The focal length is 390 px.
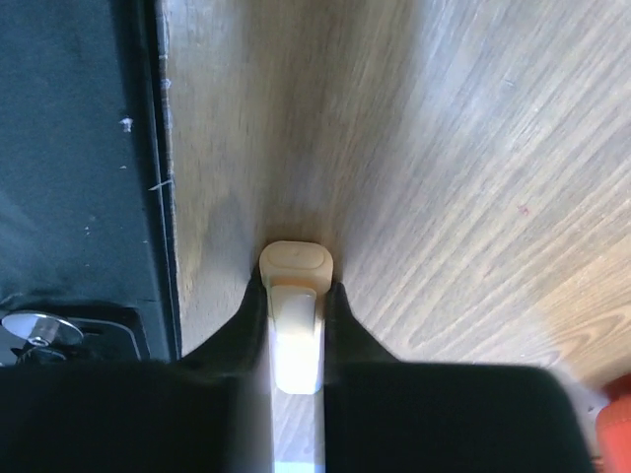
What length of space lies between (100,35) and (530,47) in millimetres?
89

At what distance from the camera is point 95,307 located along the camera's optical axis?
16.4cm

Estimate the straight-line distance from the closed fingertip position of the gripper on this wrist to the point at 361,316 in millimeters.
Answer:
37

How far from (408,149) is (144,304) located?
12.8 cm

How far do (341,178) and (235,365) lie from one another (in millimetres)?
58

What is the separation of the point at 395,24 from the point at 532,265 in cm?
10.3

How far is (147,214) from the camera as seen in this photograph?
0.121 meters

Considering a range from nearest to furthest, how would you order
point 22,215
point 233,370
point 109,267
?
point 233,370, point 22,215, point 109,267

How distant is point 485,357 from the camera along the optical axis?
20.5 cm

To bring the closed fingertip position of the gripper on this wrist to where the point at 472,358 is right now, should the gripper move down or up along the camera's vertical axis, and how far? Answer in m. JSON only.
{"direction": "down", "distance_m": 0.045}

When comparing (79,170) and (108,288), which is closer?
(79,170)

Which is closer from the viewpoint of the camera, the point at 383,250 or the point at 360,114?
the point at 360,114

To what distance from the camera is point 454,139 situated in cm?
9.7

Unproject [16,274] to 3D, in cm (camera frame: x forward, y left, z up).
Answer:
(14.7, 11.6, -1.4)

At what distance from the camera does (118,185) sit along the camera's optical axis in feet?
0.364

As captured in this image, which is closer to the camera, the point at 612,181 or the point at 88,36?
the point at 88,36

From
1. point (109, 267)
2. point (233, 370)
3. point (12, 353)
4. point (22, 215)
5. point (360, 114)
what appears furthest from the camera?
point (12, 353)

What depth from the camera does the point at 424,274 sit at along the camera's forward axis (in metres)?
0.145

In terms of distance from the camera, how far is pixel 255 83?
3.39 inches

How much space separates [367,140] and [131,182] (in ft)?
0.222

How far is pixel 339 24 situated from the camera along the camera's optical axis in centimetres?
7.6

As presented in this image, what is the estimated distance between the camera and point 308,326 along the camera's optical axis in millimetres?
127

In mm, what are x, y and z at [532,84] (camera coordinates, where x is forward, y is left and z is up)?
(85, -48, 34)

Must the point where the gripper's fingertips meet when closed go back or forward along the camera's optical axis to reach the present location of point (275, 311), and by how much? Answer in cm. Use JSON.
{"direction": "back", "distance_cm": 3.9}

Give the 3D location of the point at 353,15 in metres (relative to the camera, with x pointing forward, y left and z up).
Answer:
(0.075, -0.007, 0.044)

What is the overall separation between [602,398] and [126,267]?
12.02 inches

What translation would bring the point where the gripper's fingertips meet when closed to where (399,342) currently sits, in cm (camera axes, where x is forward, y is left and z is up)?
(4.2, -4.6, -3.2)
